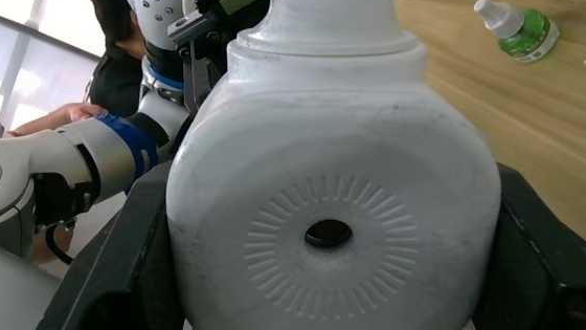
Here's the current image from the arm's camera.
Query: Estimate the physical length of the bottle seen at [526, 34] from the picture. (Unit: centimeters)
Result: 8.0 cm
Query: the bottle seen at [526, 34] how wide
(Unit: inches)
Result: 1.6 in
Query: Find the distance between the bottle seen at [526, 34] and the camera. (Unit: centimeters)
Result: 37.1 cm
